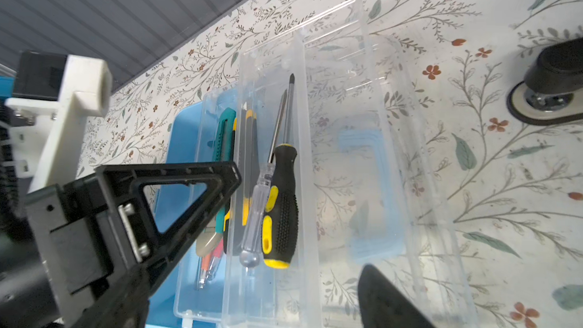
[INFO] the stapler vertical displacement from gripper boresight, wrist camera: 2.0cm up
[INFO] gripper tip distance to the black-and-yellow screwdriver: 9.4cm
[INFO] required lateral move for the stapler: right
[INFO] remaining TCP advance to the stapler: 12.2cm
